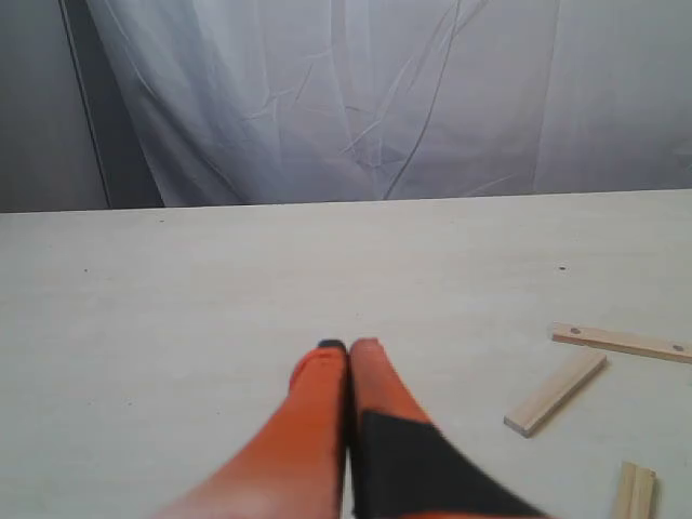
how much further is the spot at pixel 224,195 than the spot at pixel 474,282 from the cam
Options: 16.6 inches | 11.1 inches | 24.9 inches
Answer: 16.6 inches
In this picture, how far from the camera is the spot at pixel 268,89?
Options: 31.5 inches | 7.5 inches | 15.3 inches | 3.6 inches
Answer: 31.5 inches
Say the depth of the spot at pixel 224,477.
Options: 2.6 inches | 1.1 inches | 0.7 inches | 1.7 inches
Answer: 2.6 inches
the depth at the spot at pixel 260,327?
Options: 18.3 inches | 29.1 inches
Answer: 18.3 inches
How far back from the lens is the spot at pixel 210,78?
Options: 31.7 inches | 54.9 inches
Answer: 31.7 inches
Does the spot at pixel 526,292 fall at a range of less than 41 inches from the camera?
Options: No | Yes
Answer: Yes
